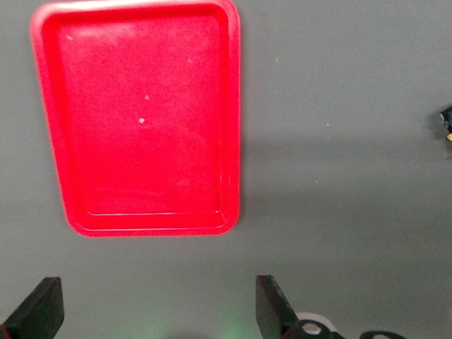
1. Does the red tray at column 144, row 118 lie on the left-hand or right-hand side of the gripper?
left
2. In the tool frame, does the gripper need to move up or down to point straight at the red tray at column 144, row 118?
up
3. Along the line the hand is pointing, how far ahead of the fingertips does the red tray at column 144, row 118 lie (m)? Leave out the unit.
0.325
